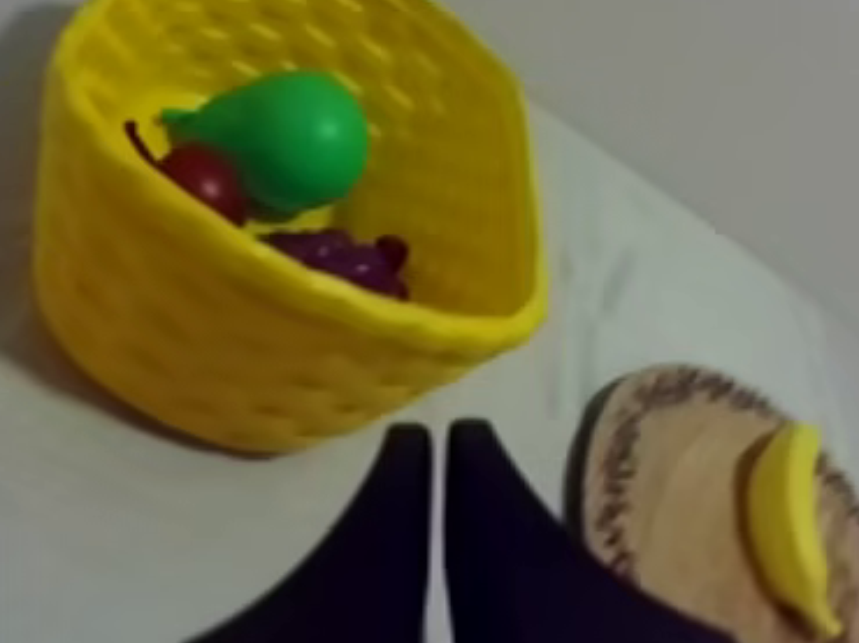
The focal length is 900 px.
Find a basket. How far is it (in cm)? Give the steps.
Location: (247, 347)
Edge pixels: (72, 18), (464, 370)
Size in the image = sqrt((464 - 72)^2 + (370 - 18)^2) = 527 px
True size: about 15.6 cm
Depth = focal length * true size / size in the image = 900 * 15.6 / 527 = 26.6 cm
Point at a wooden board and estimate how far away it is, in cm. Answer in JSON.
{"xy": [674, 432], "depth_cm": 45.7}
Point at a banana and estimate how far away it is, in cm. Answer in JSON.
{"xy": [783, 481], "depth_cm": 44.7}
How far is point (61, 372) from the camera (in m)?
0.28
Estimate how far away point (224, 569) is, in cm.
26.7
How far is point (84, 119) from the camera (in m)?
0.22
